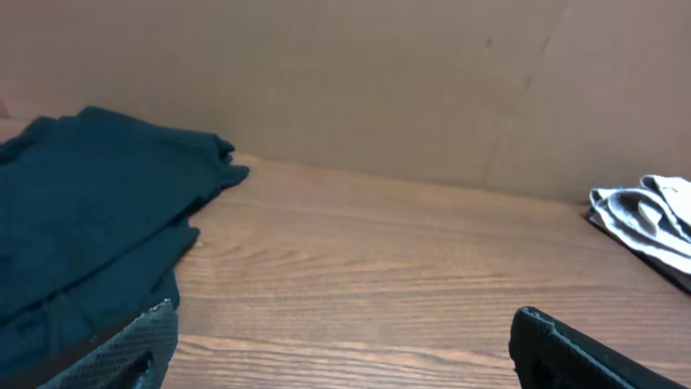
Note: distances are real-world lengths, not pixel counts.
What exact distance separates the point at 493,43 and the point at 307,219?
39.4cm

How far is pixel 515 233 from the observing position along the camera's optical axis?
552 millimetres

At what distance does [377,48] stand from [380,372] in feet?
1.431

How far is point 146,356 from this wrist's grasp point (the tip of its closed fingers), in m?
0.048

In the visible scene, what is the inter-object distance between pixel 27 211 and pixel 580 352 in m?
0.419

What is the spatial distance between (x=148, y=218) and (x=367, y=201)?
11.85 inches

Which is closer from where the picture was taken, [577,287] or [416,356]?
[416,356]

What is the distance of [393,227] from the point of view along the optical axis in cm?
49.3

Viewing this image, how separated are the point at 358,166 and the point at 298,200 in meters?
0.169

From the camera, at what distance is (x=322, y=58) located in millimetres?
526

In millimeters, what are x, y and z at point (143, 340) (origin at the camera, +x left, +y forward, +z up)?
(47, 80, -33)

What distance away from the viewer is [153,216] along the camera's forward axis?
0.365m

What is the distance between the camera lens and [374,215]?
1.679 feet

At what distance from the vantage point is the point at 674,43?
0.576 metres

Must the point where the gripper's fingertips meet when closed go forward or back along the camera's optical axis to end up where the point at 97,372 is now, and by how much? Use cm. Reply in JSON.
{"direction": "back", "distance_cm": 2.9}

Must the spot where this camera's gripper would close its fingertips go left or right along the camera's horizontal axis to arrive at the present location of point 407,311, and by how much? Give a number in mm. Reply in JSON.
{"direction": "right", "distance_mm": 63}

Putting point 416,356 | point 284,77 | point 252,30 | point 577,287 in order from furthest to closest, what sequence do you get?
point 284,77, point 252,30, point 577,287, point 416,356

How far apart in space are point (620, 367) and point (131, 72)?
62.3cm

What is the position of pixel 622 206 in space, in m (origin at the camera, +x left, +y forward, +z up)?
(-0.479, 0.603, -0.020)

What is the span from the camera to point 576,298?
1.417ft

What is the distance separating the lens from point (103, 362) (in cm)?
6.7

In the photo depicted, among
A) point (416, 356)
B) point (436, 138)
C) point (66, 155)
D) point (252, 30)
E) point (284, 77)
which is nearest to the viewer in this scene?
point (416, 356)

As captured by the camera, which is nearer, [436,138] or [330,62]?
[330,62]

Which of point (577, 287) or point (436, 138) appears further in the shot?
point (436, 138)

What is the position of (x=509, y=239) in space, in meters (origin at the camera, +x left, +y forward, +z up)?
(-0.247, 0.533, -0.067)

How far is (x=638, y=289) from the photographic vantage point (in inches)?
18.95

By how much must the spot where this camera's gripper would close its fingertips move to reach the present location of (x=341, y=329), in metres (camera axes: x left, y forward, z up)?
(0.004, 0.224, -0.088)
